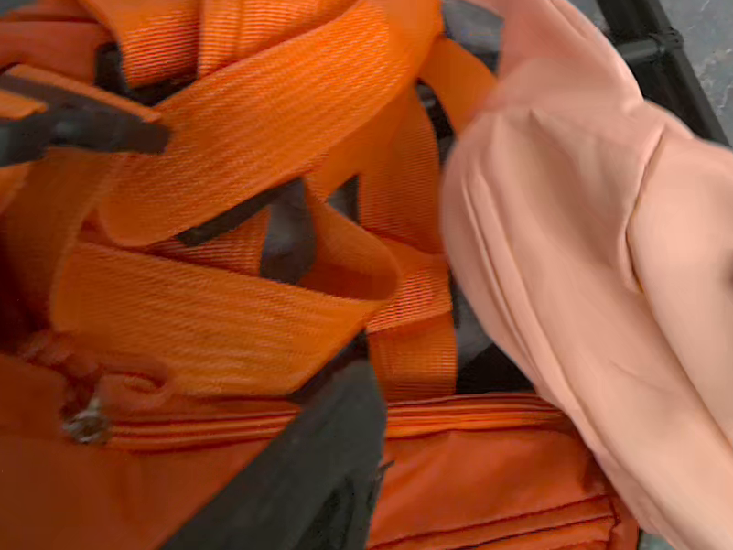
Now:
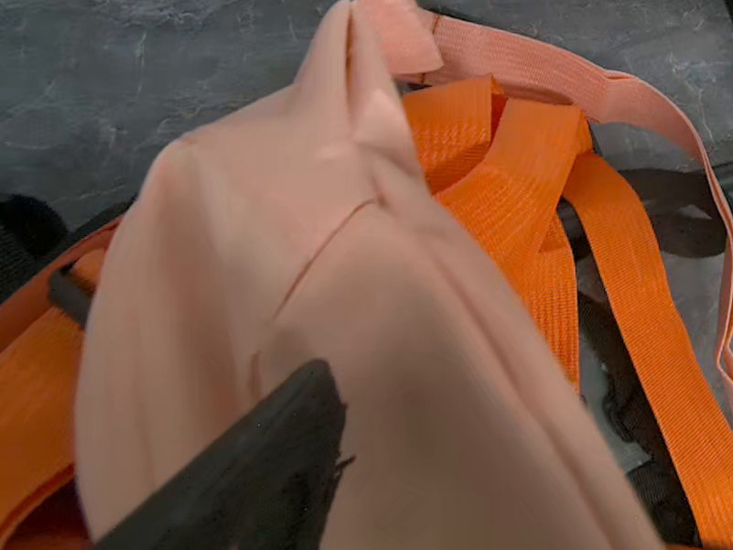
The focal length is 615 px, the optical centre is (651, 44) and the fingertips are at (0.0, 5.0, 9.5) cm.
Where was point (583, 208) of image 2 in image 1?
[442, 91]
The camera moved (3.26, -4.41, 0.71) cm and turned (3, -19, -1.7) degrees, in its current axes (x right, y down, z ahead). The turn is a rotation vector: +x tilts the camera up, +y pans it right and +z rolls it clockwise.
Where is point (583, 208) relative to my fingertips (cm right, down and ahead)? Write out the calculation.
In image 1: (442, 91)
Lens distortion: small
Without the rotation = (442, 91) rotated by (-3, 19, 1.7) degrees = (651, 117)
Shift in y = 117 - 208 = -91 px
Pixels from centre = 117 - 44 = 73 px
Depth = (focal length · move down - pixels from centre · move ahead) / shift = (615 · (-4.41) - 73 · 0.71) / (-91) = (-2712.15 - 51.83) / (-91) = -2763.98 / (-91) = 30.4 cm
Right of the camera ≈ -3.4 cm
Down from the camera ≈ 7.6 cm
From the fingertips = (right, down, depth) - fingertips = (-3.4, 7.6, 30.4) - (0.0, 5.0, 9.5) = (-3.4, 2.6, 20.9) cm
If I closed now, would that point be between the fingertips? no
